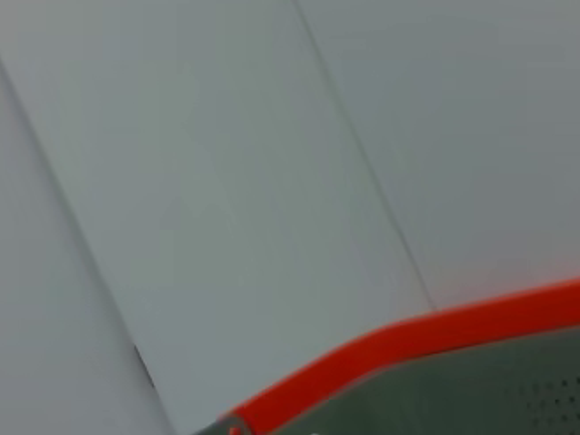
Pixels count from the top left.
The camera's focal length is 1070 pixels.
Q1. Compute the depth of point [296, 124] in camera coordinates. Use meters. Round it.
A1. Roughly 0.73 m.

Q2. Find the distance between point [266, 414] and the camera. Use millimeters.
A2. Roughly 664 mm.

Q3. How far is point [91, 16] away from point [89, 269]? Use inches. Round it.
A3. Roughly 10 in.

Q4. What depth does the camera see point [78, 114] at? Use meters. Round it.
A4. Roughly 0.93 m.

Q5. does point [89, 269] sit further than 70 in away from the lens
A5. No.

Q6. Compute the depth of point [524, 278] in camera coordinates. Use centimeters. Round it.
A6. Roughly 63 cm.

